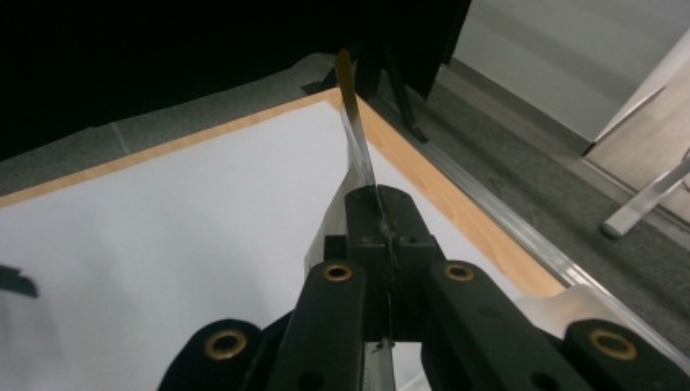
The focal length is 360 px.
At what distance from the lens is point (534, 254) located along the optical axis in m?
1.198

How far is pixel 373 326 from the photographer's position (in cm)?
8.1

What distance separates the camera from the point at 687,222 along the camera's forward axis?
134.8 cm

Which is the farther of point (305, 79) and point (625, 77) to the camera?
point (305, 79)

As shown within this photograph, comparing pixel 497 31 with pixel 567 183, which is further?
pixel 497 31

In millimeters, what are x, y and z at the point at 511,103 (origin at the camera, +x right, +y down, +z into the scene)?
(812, -444, 1709)

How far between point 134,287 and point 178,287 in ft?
0.127

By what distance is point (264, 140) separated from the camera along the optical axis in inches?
18.01

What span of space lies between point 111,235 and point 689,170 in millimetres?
1766

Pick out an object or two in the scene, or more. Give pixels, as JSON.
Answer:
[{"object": "pouch", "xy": [355, 123]}]

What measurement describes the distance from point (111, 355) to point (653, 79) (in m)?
1.801

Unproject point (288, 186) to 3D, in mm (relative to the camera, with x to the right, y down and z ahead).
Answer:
(-65, -10, 413)

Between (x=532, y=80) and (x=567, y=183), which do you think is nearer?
(x=567, y=183)

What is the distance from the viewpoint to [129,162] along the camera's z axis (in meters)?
0.423

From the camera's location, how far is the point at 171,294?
32.2 cm

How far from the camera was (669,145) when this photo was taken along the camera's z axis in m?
1.645

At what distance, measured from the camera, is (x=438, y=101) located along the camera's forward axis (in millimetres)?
1703

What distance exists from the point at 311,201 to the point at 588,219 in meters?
1.322
